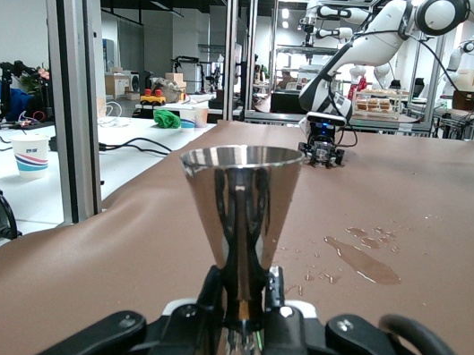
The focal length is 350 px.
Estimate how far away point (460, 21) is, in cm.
85.0
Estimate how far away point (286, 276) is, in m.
0.419
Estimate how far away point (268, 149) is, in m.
0.150
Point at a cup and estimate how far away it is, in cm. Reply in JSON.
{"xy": [30, 147], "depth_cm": 71.4}
